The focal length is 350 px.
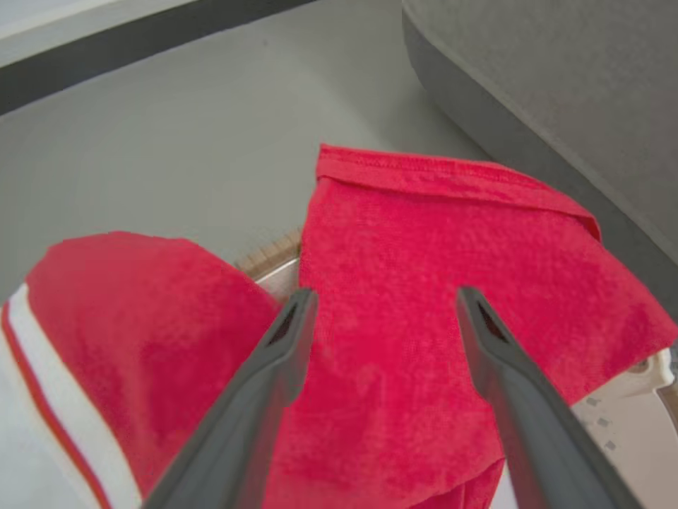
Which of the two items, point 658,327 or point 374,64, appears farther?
point 374,64

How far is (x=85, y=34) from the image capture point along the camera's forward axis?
37.3cm

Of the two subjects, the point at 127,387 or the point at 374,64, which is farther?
the point at 374,64

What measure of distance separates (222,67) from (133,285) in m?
0.389

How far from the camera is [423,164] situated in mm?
178

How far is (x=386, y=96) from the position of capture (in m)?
0.455

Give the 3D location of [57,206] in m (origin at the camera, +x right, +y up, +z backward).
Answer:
(-0.264, 0.045, -0.349)

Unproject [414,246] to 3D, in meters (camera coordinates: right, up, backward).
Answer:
(0.039, 0.004, -0.176)

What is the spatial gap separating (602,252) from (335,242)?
134 millimetres

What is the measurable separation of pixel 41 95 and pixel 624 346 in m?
0.557

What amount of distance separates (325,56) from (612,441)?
1.687 feet

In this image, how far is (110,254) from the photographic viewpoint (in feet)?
0.524

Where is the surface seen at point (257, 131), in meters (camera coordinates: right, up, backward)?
(-0.091, 0.139, -0.410)

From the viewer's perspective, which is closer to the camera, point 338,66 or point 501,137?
point 501,137

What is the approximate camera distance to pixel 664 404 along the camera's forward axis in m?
0.154

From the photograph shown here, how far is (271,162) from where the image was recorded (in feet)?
1.290

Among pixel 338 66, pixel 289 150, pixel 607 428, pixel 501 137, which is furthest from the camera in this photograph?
pixel 338 66

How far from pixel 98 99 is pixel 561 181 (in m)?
0.489

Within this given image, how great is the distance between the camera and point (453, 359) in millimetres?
157

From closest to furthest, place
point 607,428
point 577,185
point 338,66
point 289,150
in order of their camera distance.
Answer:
point 607,428 < point 577,185 < point 289,150 < point 338,66

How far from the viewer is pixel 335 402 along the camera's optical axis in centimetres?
15.7

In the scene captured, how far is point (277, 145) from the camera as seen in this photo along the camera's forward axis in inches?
15.93

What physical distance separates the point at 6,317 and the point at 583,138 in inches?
14.11
